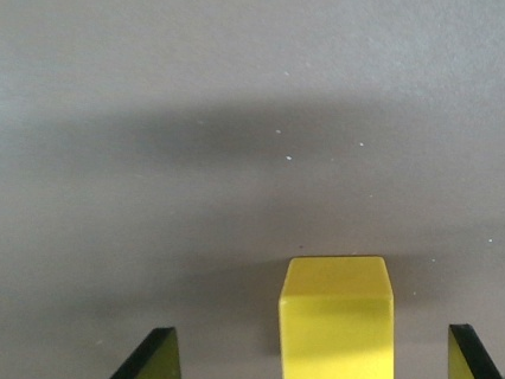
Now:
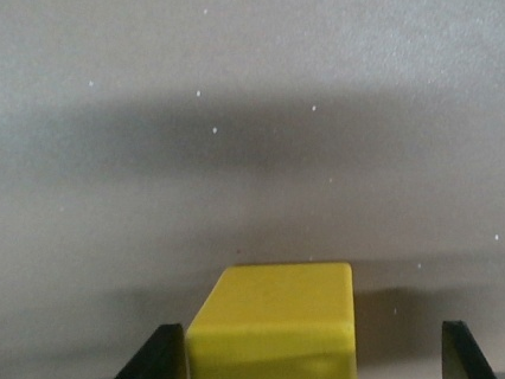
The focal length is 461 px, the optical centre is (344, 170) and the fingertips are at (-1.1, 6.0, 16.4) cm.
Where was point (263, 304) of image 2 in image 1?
[328, 283]
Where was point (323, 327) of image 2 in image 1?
[371, 297]
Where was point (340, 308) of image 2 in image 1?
[382, 286]
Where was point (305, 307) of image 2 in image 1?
[357, 282]
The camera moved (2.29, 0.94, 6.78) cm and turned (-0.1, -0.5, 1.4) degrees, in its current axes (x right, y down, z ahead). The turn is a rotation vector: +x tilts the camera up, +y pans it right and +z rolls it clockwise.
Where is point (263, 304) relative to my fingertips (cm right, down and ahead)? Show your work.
Same point in image 1: (328, 283)
Lens distortion: small
Corrected for the turn = (328, 283) rotated by (0.1, 0.5, -1.4) degrees = (335, 282)
Disparity in x = 335 - 263 = 72 px
Pixels from centre = 335 - 344 = -9 px
Depth = (focal length * move right - pixels from centre * move ahead) / disparity = (461 * 2.29 - (-9) * 6.78) / 72 = (1055.69 - (-61.02)) / 72 = 1116.71 / 72 = 15.5 cm
Right of the camera = (x - centre x) * depth / focal length = (263 - 344) * 15.5 / 461 = -2.7 cm
Down from the camera = (y - centre y) * depth / focal length = (304 - 170) * 15.5 / 461 = 4.5 cm
Offset = (right, down, depth) - fingertips = (-2.7, 4.5, 15.5) - (-1.1, 6.0, 16.4) = (-1.6, -1.5, -0.9) cm
Between the fingers? maybe
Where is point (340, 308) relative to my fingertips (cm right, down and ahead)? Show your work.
Same point in image 1: (382, 286)
Lens distortion: small
Corrected for the turn = (382, 286) rotated by (0.1, 0.5, -1.4) degrees = (389, 284)
Disparity in x = 389 - 340 = 49 px
Pixels from centre = 389 - 344 = 45 px
Depth = (focal length * move right - pixels from centre * move ahead) / disparity = (461 * 2.29 - 45 * 6.78) / 49 = (1055.69 - 305.1) / 49 = 750.59 / 49 = 15.3 cm
Right of the camera = (x - centre x) * depth / focal length = (340 - 344) * 15.3 / 461 = -0.1 cm
Down from the camera = (y - centre y) * depth / focal length = (308 - 170) * 15.3 / 461 = 4.6 cm
Offset = (right, down, depth) - fingertips = (-0.1, 4.6, 15.3) - (-1.1, 6.0, 16.4) = (1.0, -1.4, -1.1) cm
Between the fingers? maybe
